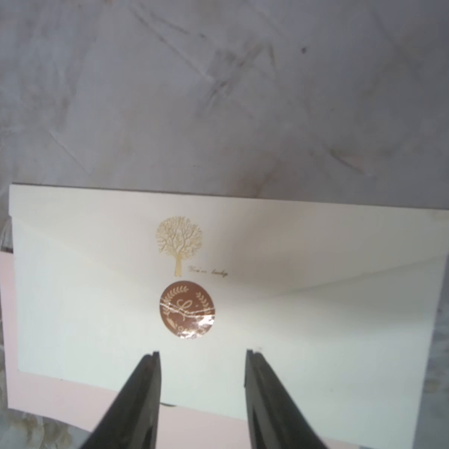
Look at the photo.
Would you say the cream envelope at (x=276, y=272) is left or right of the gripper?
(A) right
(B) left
(A) right

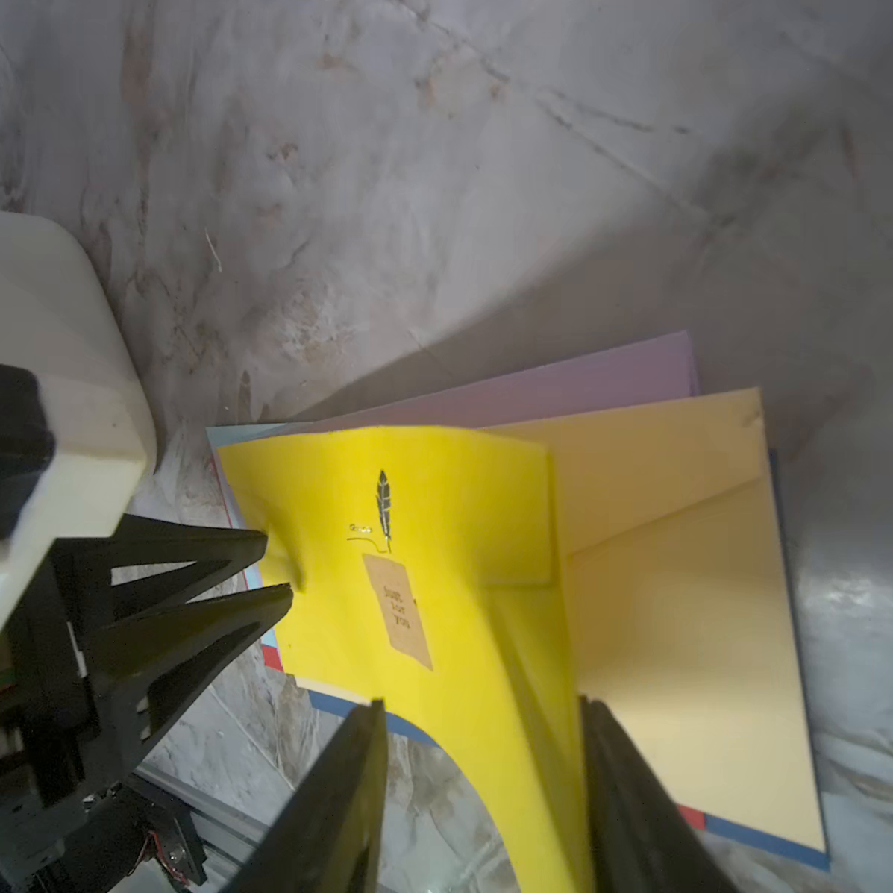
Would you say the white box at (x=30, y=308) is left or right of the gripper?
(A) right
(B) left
(B) left

